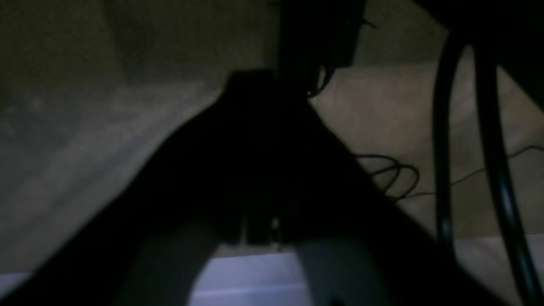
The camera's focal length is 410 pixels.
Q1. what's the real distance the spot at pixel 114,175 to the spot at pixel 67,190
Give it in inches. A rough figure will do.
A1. 5in

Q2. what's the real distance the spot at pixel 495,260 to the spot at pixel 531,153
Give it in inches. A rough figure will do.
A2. 15in

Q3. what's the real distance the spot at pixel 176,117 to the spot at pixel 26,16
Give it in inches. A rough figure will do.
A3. 12in

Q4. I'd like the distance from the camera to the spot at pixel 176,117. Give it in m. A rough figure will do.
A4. 0.77m

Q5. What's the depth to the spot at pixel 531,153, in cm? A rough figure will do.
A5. 90cm

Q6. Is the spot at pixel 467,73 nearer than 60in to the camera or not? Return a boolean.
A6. true

